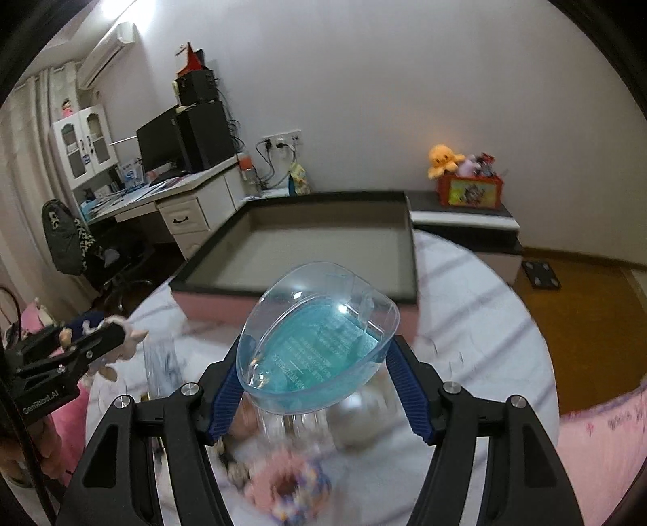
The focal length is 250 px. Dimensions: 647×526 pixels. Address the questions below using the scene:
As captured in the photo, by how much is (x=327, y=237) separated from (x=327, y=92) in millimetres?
1067

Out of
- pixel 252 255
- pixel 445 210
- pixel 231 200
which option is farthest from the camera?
pixel 231 200

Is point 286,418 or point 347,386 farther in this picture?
point 286,418

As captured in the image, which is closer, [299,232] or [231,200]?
[299,232]

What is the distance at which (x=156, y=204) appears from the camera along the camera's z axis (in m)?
1.054

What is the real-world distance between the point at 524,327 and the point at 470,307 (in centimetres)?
6.8

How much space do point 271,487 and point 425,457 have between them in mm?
107

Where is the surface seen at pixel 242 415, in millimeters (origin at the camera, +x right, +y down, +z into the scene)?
(-57, 104, 160)

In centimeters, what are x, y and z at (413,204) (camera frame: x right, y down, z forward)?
(44.8, -34.7, 109.5)

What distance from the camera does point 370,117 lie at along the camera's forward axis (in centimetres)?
103.9

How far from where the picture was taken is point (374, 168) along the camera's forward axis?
1.215 m

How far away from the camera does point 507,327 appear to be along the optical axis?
0.632 ft

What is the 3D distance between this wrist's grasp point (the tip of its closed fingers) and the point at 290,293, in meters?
0.033

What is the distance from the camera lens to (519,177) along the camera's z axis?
37.93 inches

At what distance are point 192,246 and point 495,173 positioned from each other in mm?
1614

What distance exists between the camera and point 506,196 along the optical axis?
1058mm

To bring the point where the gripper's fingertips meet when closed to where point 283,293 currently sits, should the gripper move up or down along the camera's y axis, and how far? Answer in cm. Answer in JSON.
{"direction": "up", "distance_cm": 2.7}

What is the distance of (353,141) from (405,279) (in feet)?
3.698

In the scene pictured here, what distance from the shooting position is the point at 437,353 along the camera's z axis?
196 mm

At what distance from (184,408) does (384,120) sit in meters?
1.321

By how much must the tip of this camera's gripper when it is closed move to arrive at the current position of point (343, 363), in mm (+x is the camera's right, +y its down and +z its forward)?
(10, 1, -24)

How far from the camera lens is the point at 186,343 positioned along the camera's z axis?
0.831 ft

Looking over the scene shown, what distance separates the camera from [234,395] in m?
0.085

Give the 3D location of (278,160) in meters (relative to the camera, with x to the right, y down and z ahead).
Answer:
(-0.233, -0.666, 1.301)

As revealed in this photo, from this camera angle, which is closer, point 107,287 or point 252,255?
point 252,255

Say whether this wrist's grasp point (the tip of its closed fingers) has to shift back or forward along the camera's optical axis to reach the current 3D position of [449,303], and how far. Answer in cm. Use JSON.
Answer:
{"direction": "forward", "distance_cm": 10.6}

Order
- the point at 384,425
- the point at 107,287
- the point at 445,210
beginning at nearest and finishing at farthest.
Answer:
the point at 384,425
the point at 445,210
the point at 107,287
